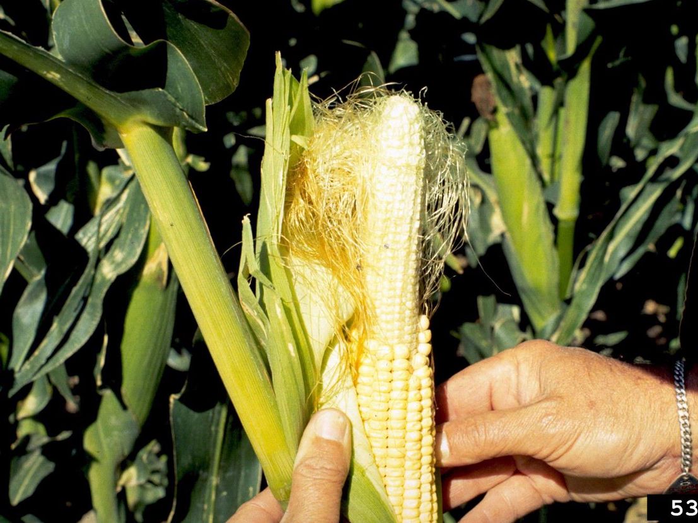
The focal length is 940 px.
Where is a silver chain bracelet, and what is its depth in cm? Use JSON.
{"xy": [686, 439], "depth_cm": 44.7}
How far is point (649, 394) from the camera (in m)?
0.449
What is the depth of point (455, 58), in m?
0.592
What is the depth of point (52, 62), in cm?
32.7
